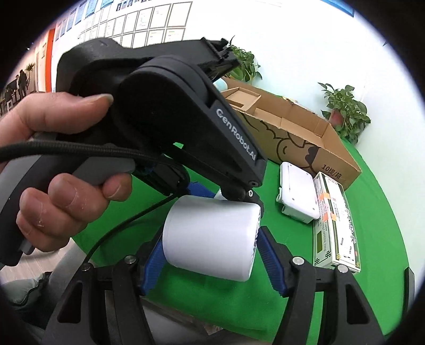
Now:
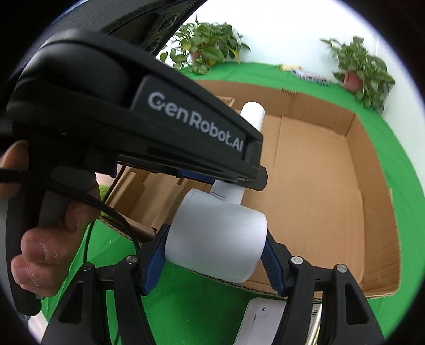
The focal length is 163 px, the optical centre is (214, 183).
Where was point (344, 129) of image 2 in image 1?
[320, 133]
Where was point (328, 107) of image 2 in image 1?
[311, 116]
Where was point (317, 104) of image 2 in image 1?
[303, 113]
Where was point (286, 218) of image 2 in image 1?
hidden
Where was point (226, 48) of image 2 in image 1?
[245, 71]
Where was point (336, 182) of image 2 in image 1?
hidden
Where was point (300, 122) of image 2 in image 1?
[290, 122]
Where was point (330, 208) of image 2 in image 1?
hidden
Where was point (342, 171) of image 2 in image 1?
hidden
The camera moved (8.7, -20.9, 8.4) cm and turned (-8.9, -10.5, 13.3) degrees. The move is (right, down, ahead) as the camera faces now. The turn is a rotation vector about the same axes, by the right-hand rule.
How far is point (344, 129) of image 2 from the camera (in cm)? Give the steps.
Same point in image 1: (320, 133)
Lens distortion: too large to triangulate
Depth ≈ 28.3 cm
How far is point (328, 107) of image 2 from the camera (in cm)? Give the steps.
Same point in image 1: (311, 116)
Lens distortion: too large to triangulate
Depth ≈ 26.8 cm
